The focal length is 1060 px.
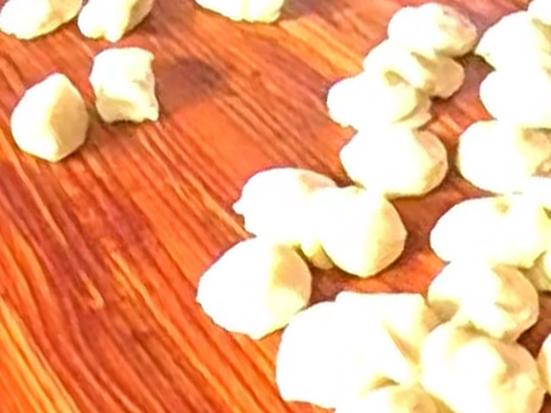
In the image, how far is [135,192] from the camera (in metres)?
0.895

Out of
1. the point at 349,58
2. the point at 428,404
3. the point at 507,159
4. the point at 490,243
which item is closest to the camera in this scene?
the point at 428,404

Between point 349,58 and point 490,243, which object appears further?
point 349,58

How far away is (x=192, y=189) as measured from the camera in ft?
2.959

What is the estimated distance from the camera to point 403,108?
3.076 feet

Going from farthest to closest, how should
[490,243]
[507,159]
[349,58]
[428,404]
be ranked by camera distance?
[349,58] > [507,159] > [490,243] > [428,404]

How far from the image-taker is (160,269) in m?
0.816

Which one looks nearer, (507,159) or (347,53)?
(507,159)

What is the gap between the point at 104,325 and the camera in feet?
2.520

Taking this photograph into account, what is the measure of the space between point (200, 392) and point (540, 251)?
0.904ft

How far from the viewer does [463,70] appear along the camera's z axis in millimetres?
998

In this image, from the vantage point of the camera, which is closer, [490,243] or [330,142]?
[490,243]

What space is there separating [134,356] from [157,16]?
47.0cm

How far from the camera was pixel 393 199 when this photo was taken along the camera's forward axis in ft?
2.827

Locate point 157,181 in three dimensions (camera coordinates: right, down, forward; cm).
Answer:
(-10.1, -2.1, 90.4)

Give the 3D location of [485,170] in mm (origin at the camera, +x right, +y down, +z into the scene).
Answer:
(179, -31, 906)

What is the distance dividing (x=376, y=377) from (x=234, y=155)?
282 millimetres

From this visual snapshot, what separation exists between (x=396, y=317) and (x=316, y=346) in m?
0.058

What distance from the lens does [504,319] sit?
0.767 metres

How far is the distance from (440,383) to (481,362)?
0.031 m

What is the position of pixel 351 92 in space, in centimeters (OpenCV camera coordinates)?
(7.0, -10.4, 96.6)

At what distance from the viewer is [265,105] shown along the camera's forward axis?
38.34 inches

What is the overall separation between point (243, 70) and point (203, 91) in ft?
0.172
